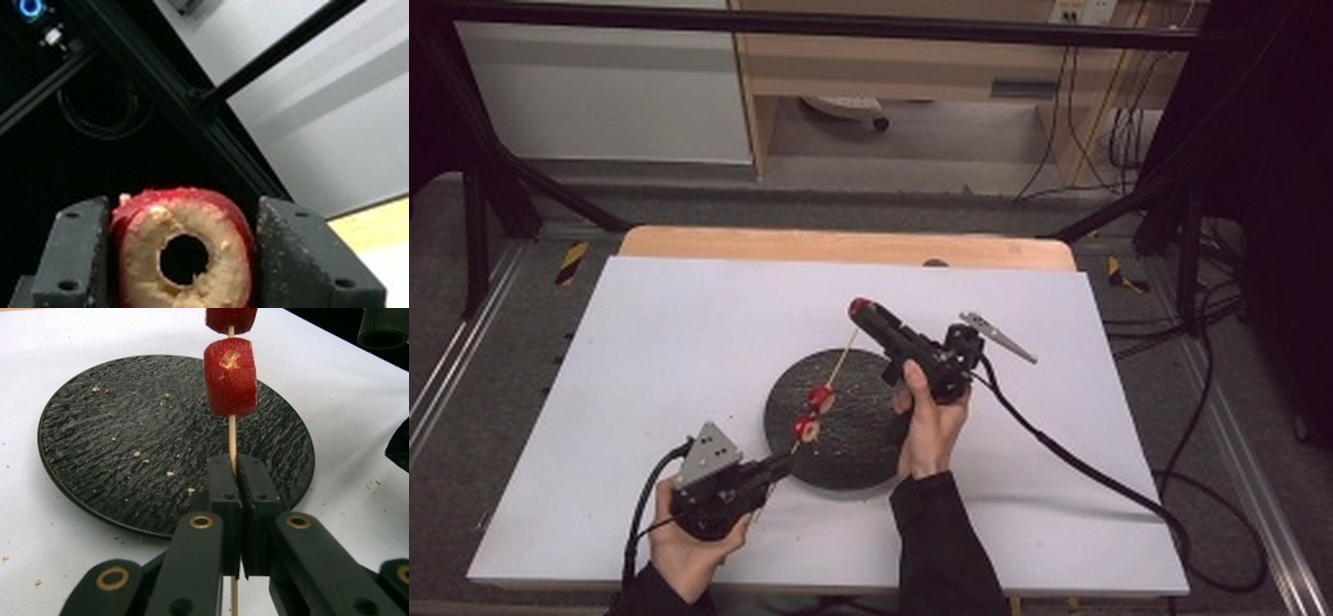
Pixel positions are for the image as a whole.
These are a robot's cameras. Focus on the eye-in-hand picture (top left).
Taking depth into account, the spot at (47, 136) and the spot at (77, 163) are 0.11 m apart.
Measured in 3D, the distance from the spot at (290, 52) to the spot at (82, 284) is 1.30 m.
The distance between the lens and the spot at (77, 163) is 1.50 m.
The nearer to the camera, of the spot at (75, 115) and the spot at (290, 52), is the spot at (290, 52).
The spot at (47, 136) lies at roughly 1.46 m from the camera.
From the lens, the spot at (82, 284) is about 0.07 m away.
